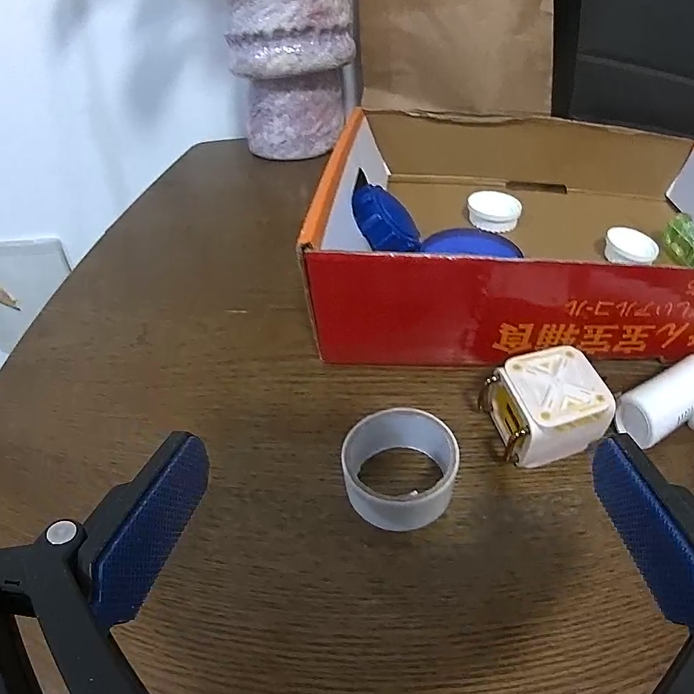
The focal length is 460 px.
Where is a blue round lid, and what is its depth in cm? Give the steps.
Position in the image: (453, 240)
Edge pixels: (425, 239), (515, 245)
Apparent span = √((515 − 425)² + (245 − 239)²) = 90 px
Real span ≈ 5.8 cm
Distance = focal length × real span ÷ apparent span = 460 × 5.8 ÷ 90 = 29.6 cm
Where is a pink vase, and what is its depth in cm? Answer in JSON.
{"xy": [288, 36], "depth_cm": 35.3}
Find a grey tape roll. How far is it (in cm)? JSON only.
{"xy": [408, 428], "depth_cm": 18.2}
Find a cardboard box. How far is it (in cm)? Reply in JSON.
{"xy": [580, 180], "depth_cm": 38.8}
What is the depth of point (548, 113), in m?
0.43
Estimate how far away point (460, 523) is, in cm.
16.3
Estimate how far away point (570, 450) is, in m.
0.18
